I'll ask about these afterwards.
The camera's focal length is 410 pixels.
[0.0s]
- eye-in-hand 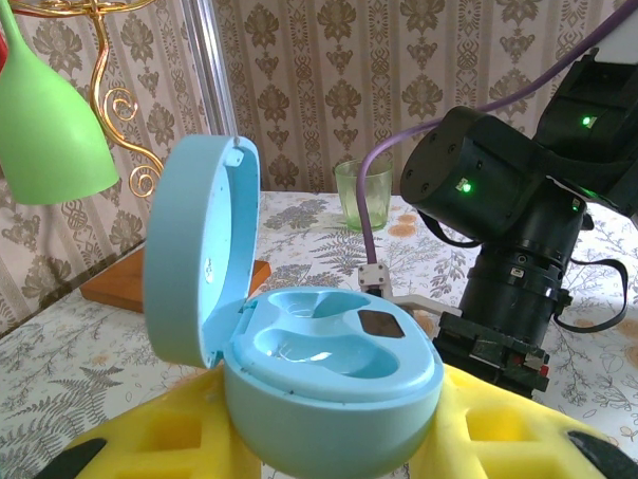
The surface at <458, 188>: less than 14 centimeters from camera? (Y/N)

N

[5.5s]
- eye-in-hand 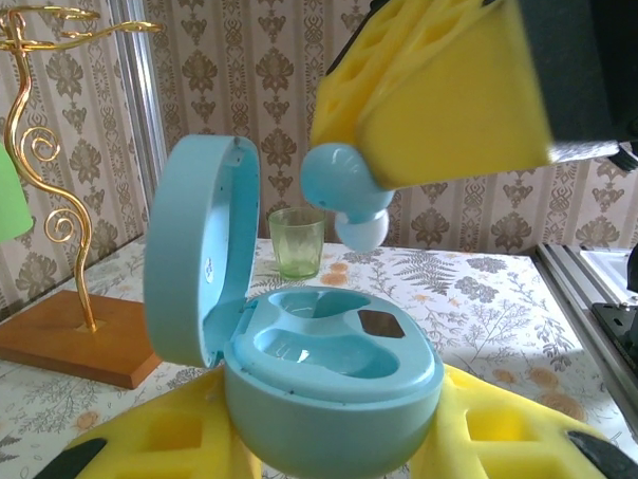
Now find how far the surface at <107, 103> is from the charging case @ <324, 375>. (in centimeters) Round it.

Straight line: 78 centimeters.

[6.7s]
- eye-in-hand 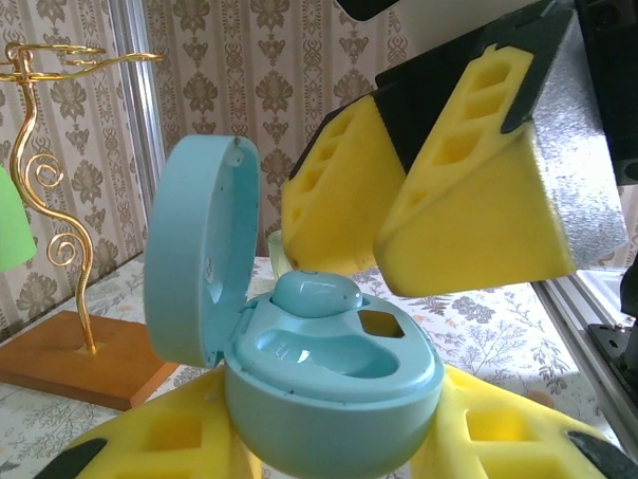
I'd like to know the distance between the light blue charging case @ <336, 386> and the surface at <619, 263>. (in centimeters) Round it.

82 centimeters

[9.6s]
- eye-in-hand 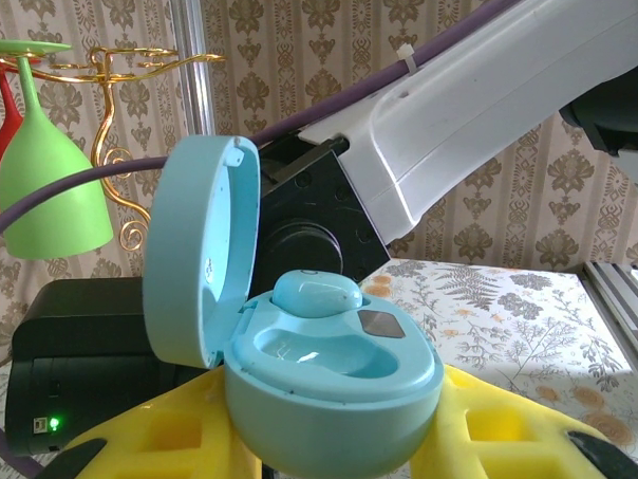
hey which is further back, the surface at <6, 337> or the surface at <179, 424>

The surface at <6, 337> is farther.

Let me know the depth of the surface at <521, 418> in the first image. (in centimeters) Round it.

7 centimeters, roughly.

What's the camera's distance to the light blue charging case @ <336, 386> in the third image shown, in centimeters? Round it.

It's roughly 6 centimeters from the lens.

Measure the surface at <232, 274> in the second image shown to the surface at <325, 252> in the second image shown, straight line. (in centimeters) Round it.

About 61 centimeters apart.

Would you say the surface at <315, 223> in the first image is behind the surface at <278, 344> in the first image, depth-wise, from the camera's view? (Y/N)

Y

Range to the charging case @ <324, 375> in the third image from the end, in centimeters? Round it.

Looks like 6 centimeters.

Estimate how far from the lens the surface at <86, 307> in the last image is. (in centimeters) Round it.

That's 16 centimeters.

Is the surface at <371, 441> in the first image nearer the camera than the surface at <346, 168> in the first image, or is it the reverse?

The closer one is the surface at <371, 441> in the first image.

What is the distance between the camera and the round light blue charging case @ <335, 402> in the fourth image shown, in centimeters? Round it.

Its depth is about 6 centimeters.

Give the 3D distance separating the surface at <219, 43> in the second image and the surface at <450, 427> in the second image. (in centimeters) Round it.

Estimated: 77 centimeters.

